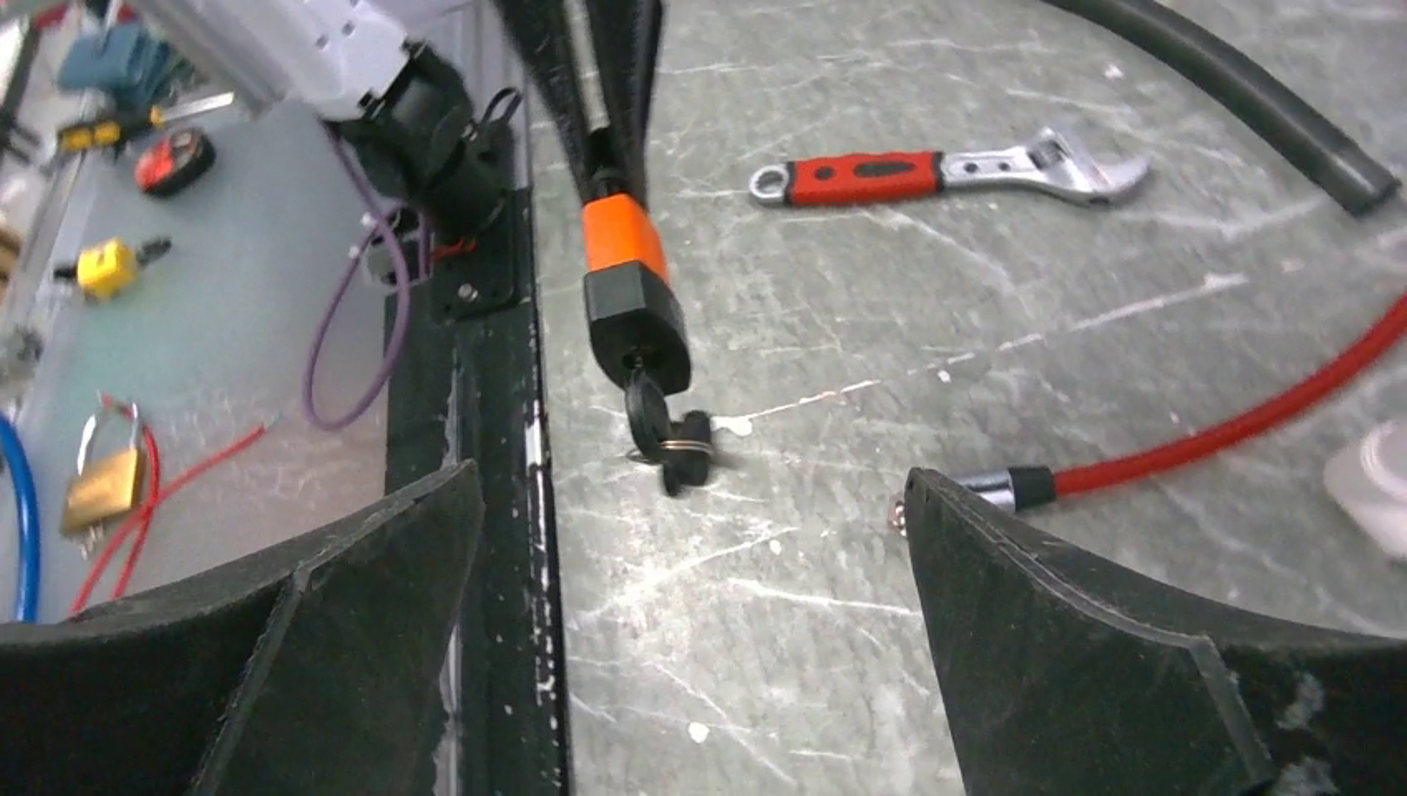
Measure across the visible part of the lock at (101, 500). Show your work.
True size ≈ 12.8 cm
Endpoints: (88, 555), (125, 405)
Size in pixels = √((125 − 88)² + (555 − 405)²) = 154 px
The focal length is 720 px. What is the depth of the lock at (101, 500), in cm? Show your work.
Depth = focal length × true size / size in pixels = 720 × 12.8 / 154 = 59.8 cm
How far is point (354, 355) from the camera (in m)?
0.56
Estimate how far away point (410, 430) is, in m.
0.51
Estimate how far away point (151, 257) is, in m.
0.69
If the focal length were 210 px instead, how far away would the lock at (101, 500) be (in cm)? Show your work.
Depth = focal length × true size / size in pixels = 210 × 12.8 / 154 = 17.5 cm
